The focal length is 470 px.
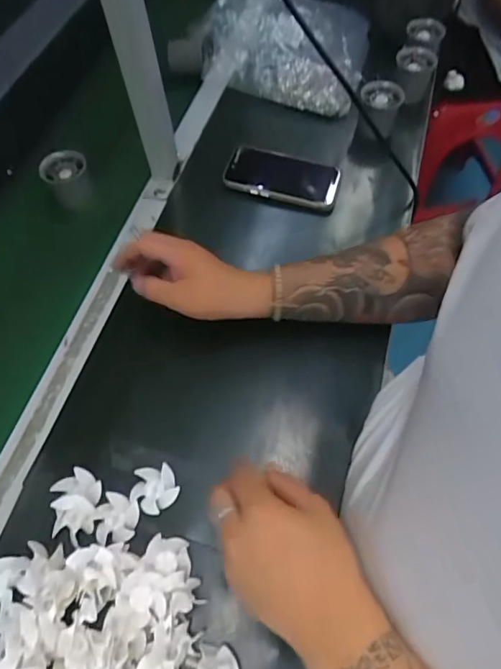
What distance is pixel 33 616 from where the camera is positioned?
13.75 inches

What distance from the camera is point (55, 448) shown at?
460 mm

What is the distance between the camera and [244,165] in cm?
62.0

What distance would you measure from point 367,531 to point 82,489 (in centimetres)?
25.2

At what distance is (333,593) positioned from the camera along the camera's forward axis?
0.966 ft

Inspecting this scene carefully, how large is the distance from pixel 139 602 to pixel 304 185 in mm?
487

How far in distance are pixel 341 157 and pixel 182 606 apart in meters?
0.570

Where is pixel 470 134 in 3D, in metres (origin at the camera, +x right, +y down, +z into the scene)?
(0.522, -0.475, 1.123)

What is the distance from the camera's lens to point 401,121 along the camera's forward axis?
0.678 metres

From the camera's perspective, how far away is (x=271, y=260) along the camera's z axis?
2.306ft

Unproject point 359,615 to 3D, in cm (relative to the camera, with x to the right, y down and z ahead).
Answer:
(6.6, 17.0, 28.8)

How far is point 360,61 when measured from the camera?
731 mm

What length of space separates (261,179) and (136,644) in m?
0.508

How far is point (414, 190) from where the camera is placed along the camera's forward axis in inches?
24.28

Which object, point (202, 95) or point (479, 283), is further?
point (202, 95)

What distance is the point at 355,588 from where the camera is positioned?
0.297 metres

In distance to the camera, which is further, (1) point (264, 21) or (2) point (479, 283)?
(1) point (264, 21)

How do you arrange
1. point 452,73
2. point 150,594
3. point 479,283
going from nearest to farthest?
point 479,283, point 150,594, point 452,73

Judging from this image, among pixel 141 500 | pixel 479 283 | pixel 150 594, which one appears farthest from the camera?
pixel 141 500

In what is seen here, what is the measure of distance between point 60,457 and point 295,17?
0.693 m

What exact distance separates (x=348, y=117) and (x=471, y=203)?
0.936 m

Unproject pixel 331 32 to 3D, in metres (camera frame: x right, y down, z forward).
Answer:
(0.128, -0.475, 0.746)

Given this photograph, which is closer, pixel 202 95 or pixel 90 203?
pixel 90 203
